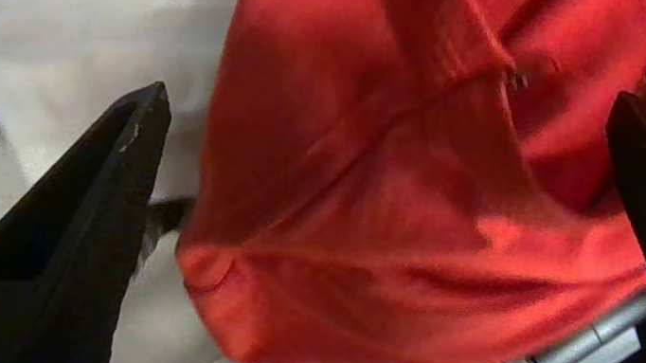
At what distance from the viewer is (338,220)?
0.155m

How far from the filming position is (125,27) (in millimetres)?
149

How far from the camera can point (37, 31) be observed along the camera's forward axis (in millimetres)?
148

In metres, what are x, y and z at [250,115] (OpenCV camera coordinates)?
(-0.018, -0.017, 0.152)

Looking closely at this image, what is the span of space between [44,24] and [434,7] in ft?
0.305

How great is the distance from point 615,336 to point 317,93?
0.351m

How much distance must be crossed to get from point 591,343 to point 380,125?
33.5 cm

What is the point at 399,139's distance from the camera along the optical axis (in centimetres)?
15.1

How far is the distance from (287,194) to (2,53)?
0.256ft

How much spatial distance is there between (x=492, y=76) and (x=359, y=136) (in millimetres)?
35

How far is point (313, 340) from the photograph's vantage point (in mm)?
194

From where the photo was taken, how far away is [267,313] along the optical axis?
191mm

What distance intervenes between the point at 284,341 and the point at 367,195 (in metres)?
0.068

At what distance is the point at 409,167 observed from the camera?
149 millimetres

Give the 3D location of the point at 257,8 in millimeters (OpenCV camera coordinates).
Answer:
(-16, -41, 141)

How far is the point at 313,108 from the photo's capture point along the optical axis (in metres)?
0.150

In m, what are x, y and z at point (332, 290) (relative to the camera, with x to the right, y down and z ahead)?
(0.003, 0.030, 0.176)

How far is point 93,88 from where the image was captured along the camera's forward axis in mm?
157
